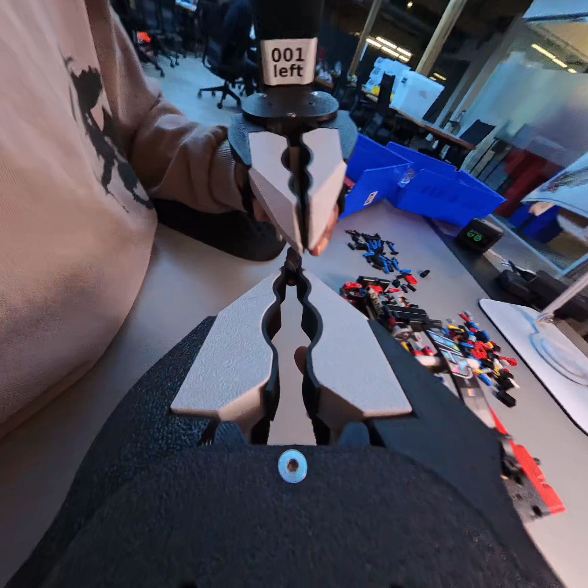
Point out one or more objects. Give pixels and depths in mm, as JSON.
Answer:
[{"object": "partly built car", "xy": [397, 311], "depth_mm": 249}]

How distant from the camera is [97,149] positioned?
0.642ft

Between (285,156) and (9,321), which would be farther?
(285,156)

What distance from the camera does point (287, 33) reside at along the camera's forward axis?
6.49 inches

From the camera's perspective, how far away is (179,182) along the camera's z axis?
0.932ft

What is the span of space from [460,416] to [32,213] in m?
0.204

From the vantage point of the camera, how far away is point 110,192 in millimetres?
202

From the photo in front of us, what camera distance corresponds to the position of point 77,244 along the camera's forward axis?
16.0 centimetres

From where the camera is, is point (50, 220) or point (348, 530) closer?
point (348, 530)

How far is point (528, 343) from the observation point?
1.235ft

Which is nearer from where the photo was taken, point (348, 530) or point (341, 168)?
point (348, 530)

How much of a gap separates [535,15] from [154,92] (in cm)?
648.0

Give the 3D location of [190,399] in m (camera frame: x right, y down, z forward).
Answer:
(-0.028, 0.028, 0.066)

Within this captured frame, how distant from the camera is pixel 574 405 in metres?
0.310

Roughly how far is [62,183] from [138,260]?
3.83 inches

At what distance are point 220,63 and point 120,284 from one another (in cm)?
404.1

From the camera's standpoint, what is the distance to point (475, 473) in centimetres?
5.2

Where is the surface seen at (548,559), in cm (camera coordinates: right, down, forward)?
(18.8, 19.7, 18.2)
